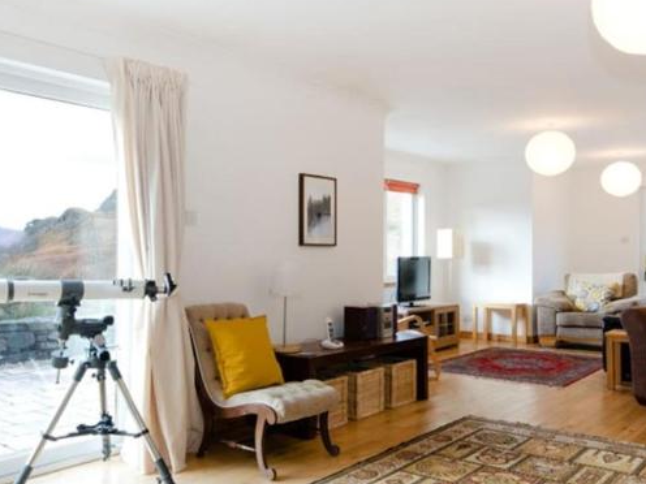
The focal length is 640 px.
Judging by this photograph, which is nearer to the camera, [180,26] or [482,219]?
[180,26]

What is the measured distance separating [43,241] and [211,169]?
3.78ft

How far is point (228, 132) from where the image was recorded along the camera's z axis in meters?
4.18

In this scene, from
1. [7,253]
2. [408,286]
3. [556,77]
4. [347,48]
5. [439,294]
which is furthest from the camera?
[439,294]

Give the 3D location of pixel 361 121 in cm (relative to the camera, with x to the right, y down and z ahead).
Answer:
(31, -101, 550)

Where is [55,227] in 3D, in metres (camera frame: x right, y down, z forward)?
(-1.48, -0.08, 3.43)

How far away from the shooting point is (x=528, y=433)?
13.9 ft

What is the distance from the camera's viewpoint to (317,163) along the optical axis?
16.3ft

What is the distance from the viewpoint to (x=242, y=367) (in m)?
3.62

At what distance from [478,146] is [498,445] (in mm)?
4668

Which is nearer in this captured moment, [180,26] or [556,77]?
[180,26]

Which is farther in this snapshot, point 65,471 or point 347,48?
point 347,48

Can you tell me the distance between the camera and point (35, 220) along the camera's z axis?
3340 millimetres

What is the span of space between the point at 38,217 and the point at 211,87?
4.54ft

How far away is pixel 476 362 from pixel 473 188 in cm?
299

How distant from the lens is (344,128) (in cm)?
529

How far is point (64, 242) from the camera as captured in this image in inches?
137

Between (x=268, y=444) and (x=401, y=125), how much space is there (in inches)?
150

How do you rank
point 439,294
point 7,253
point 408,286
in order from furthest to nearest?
point 439,294 > point 408,286 > point 7,253

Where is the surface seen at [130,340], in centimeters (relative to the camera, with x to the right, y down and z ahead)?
(-108, 55, 349)

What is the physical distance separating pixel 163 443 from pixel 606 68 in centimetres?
388

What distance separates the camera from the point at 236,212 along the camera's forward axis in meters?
4.24

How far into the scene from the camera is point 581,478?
11.2 feet
